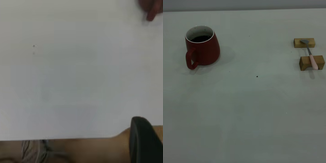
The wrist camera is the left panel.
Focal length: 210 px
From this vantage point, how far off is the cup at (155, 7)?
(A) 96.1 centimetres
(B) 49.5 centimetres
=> B
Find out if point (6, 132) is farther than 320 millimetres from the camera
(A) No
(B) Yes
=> B
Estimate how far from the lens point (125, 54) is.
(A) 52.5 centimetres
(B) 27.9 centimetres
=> A
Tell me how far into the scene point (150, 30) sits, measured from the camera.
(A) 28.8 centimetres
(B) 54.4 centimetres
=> B
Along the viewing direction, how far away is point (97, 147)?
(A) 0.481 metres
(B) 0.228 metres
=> A
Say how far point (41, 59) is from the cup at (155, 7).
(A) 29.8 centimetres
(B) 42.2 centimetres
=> A
